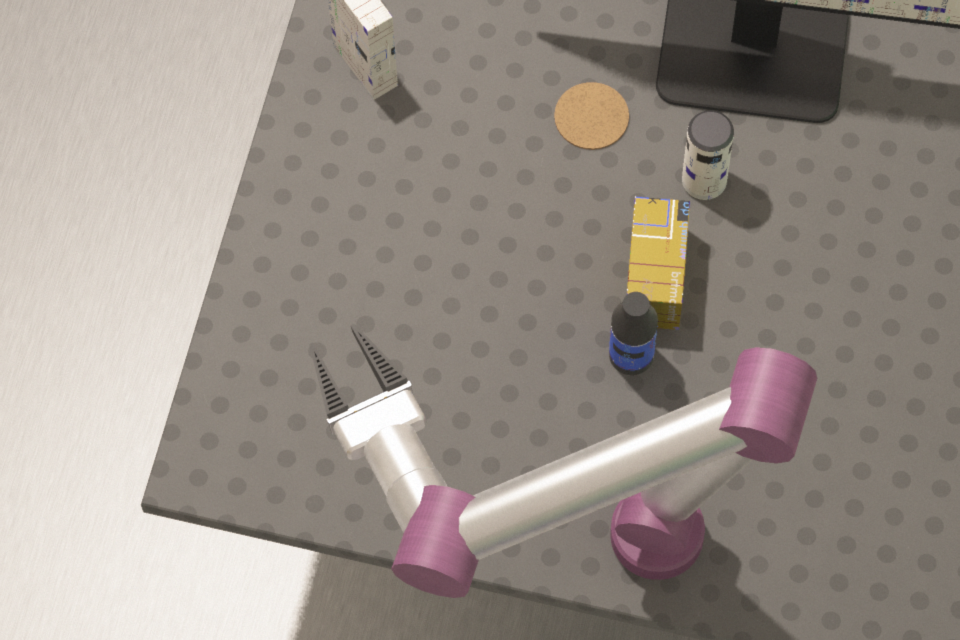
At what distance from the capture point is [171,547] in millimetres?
4175

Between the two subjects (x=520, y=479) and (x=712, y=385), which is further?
(x=712, y=385)

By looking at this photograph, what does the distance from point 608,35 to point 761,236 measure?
1.057 feet

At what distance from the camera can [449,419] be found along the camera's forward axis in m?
3.381

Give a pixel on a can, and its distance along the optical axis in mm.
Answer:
[707,155], 3379 mm

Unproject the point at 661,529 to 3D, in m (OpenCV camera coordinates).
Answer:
(0.195, 0.225, 3.170)

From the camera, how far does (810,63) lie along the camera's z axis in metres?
3.550

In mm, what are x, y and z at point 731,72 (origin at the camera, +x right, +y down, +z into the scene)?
(302, -297, 3547)

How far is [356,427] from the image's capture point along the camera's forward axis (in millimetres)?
3006

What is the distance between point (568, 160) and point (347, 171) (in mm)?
263

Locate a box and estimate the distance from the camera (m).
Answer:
[659, 256], 3.377 m

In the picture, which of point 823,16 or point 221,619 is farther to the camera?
point 221,619

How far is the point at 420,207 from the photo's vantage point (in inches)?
137.39

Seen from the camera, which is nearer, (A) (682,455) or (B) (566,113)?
(A) (682,455)

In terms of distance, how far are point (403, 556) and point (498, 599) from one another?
1.248 meters

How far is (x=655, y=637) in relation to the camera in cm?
411.4

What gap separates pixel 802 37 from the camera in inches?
140.35

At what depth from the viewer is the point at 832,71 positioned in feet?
11.633

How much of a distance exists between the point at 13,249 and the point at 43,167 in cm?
14.0
